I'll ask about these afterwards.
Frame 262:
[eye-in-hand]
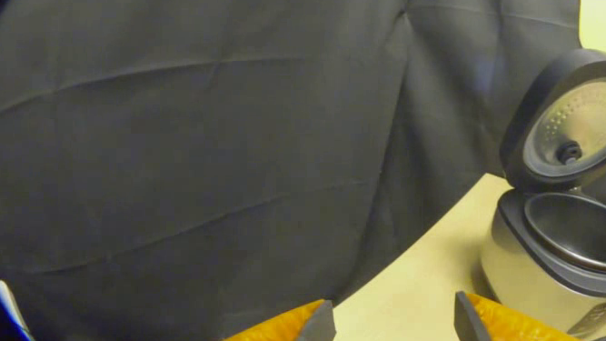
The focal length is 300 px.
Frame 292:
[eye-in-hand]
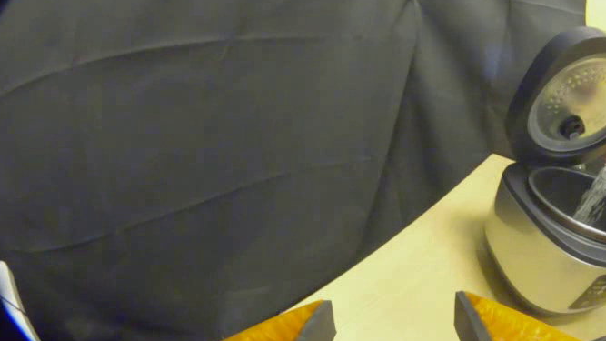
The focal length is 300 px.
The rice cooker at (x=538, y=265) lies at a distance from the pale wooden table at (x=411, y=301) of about 177 millimetres.
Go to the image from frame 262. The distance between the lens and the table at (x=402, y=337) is 310 millimetres.
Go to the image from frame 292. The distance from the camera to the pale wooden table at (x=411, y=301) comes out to 336 millimetres.
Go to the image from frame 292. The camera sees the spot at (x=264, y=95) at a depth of 678 millimetres.
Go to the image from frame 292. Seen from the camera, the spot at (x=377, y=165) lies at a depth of 938 millimetres.
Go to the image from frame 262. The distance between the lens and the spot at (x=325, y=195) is 848 millimetres.
